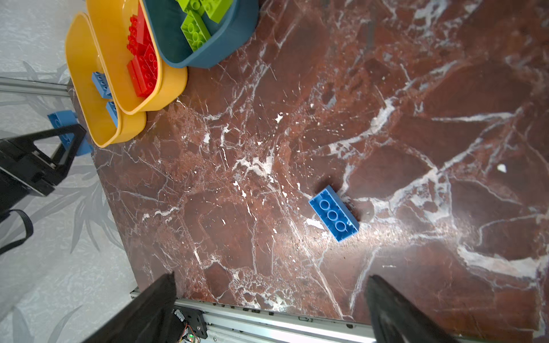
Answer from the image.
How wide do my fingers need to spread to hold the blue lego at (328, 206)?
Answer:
3.6 centimeters
